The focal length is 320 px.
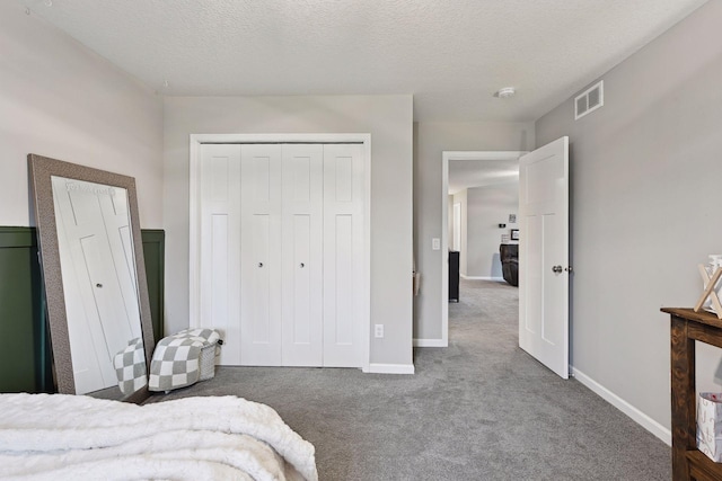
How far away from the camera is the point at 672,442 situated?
1.40 meters

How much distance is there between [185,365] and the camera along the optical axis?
7.95ft

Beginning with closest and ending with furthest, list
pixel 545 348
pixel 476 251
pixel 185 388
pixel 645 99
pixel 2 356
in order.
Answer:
pixel 2 356 < pixel 645 99 < pixel 185 388 < pixel 545 348 < pixel 476 251

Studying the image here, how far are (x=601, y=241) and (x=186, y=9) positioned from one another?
10.2 feet

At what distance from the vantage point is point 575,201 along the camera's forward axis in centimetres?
273

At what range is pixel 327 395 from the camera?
2.38m

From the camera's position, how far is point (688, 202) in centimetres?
175

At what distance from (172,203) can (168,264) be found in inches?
21.4

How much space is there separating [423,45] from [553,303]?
2.34 metres

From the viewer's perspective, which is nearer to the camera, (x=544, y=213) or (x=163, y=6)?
(x=163, y=6)

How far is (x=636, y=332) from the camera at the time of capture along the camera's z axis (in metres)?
2.10

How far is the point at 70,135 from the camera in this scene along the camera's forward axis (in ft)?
6.64

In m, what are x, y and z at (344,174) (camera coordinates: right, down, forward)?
(-0.15, -0.59, 2.87)

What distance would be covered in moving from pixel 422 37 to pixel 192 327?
2.88m

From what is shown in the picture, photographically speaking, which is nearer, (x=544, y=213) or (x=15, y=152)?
(x=15, y=152)

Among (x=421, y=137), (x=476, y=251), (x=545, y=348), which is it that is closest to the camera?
(x=545, y=348)

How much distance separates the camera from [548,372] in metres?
2.81

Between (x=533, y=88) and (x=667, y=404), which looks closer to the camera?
(x=667, y=404)

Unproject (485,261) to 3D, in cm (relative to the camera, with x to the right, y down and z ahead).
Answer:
(336, 58, 873)

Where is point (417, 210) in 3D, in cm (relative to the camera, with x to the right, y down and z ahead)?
(62, -33, 354)

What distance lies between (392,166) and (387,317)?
1305 millimetres

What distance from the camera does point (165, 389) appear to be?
7.82 ft

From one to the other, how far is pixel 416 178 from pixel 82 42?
9.43 ft
